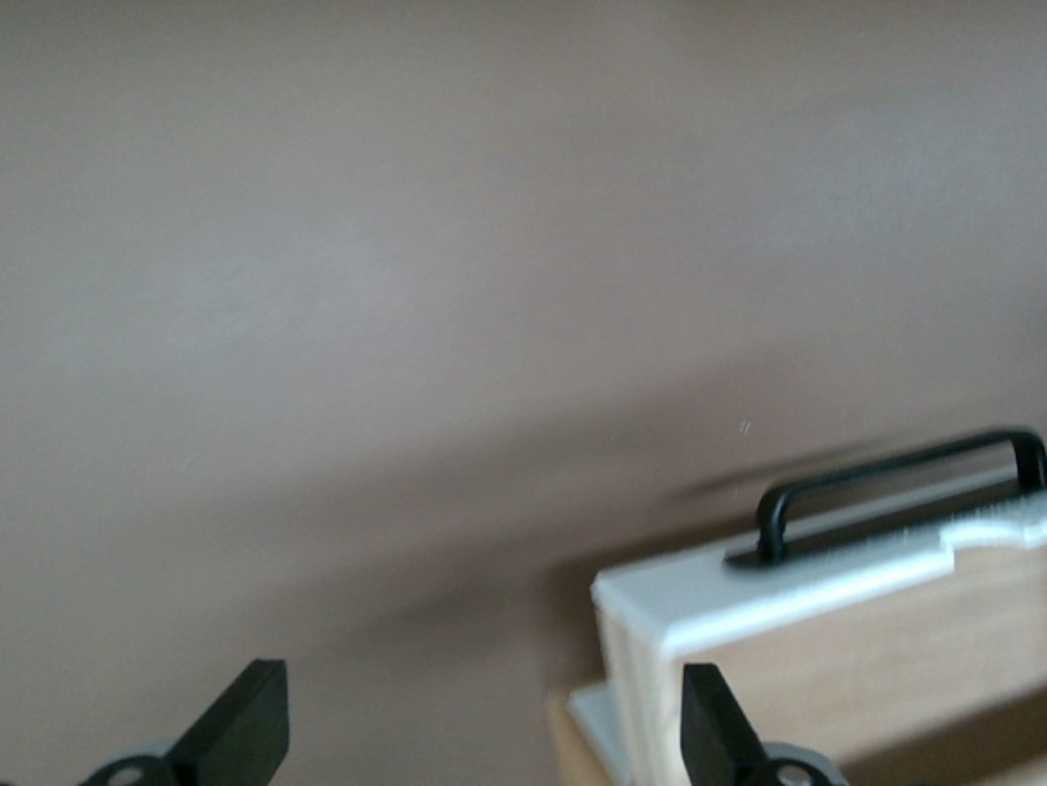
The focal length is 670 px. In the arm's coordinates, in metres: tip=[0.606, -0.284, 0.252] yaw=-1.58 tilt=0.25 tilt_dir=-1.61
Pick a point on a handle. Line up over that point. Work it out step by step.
Handle: at (1034, 475)
Going straight down, the gripper lands at: (407, 484)
Error right in the image: about 0.310 m
Error up in the image: about 0.014 m
Image right, in the arm's axes = (cos(yaw), sin(yaw)) = (cos(-1.58), sin(-1.58)) = (-0.009, -1.000)
Image up, in the arm's axes = (-sin(yaw), cos(yaw)) = (1.000, -0.009)
Move = error right * image right + error up * image up = 0.310 * (-0.009, -1.000) + 0.014 * (1.000, -0.009) = (0.011, -0.310) m
Target = tip + move = (0.606, -0.284) + (0.011, -0.310) = (0.617, -0.594) m
Distance to move = sqrt(0.011^2 + (-0.310)^2) = 0.310 m
Lined up already (within 0.02 m)? 0.310 >= 0.02, so no
